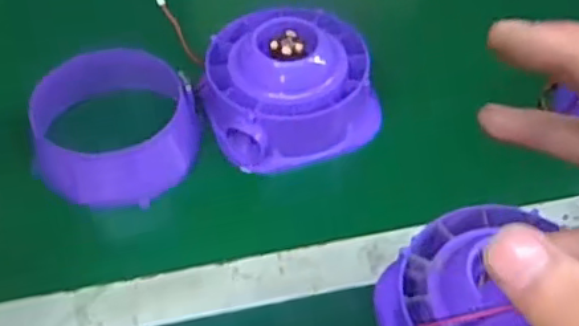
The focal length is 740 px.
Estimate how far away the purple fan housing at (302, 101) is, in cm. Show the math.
Endpoints: (200, 100), (379, 100)
Physical span ≈ 14.6 cm
Span in pixels = 379 - 200 = 179 px
Depth = focal length · physical span / span in pixels = 740 · 14.6 / 179 = 60.4 cm
